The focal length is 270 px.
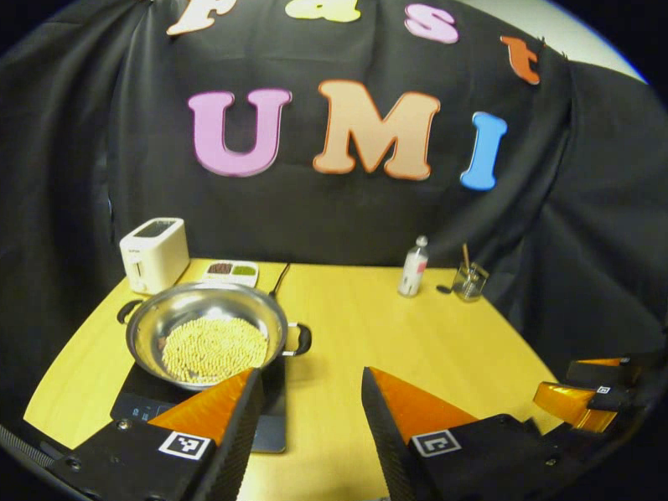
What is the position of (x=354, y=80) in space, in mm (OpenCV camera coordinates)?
(70, -541, 611)

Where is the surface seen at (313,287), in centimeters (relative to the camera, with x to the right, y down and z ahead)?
(-5.9, 12.2, 76.0)

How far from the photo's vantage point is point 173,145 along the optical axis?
66.0cm

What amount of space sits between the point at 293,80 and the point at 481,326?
0.929 metres

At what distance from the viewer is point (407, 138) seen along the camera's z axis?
685 mm

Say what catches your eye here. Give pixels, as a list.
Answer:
- glossy black glass-looking induction cooktop [267, 430]

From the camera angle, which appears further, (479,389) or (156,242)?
(156,242)

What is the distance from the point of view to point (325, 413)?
374mm

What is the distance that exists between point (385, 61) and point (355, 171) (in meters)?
0.410

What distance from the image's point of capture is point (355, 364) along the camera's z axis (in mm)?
497

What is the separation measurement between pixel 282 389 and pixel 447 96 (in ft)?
3.066

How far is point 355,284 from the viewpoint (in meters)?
0.798

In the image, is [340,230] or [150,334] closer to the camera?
[150,334]

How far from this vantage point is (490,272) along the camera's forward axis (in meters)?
0.941

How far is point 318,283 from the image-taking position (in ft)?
2.570

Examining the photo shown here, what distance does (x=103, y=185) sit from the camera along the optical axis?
64.0 centimetres

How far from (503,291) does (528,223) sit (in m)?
0.342

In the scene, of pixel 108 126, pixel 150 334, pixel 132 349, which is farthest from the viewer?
pixel 108 126
